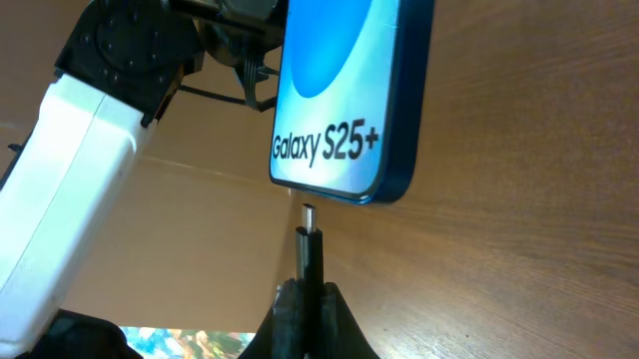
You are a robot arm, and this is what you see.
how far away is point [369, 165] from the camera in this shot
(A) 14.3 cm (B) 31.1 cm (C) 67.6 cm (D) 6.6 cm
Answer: D
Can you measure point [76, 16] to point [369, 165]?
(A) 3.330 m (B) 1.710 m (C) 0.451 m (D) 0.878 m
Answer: D
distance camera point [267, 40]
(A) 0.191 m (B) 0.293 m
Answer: A
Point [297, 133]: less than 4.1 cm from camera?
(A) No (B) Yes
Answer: A
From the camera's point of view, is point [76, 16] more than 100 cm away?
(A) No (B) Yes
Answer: A
